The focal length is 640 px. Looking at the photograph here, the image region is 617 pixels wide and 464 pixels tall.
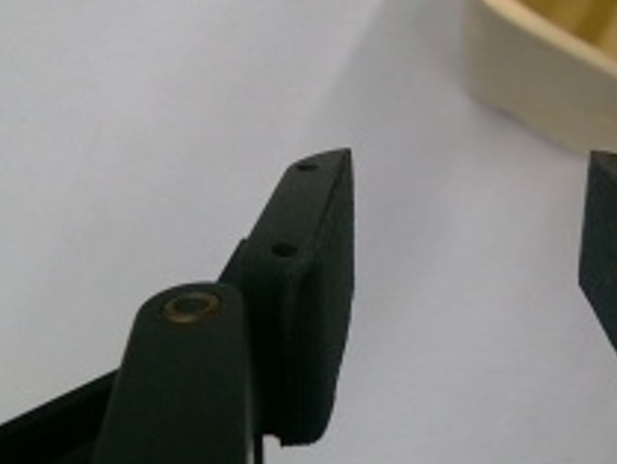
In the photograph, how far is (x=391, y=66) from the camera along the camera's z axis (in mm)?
283

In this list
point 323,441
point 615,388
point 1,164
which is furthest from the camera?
point 1,164

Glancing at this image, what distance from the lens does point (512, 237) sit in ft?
0.884

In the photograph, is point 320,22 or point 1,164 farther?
point 1,164

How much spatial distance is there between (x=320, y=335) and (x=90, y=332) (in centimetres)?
25.0

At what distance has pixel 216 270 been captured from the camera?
29.8 centimetres

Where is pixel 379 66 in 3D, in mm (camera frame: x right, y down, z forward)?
(32, -74, 284)

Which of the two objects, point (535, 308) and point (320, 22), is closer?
point (535, 308)

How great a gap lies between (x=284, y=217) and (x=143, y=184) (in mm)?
228

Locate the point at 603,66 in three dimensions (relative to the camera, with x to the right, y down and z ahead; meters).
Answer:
(0.079, -0.045, 0.160)

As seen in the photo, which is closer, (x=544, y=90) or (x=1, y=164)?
(x=544, y=90)

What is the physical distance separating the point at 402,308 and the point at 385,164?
64 mm

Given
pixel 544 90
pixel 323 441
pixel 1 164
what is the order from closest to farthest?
pixel 544 90 → pixel 323 441 → pixel 1 164

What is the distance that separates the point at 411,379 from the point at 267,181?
10.8 cm

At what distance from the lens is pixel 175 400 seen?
6.3 centimetres

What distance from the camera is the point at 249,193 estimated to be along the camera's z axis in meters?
0.296

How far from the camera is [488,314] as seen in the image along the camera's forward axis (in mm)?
271

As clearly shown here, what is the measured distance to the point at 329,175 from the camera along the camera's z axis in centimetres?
10.0

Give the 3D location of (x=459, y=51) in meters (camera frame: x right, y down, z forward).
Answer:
(0.067, -0.081, 0.277)

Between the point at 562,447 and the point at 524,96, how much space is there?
0.150 meters

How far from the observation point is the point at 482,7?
171 millimetres

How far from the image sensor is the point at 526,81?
8.22 inches

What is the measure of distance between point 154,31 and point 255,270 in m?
0.254
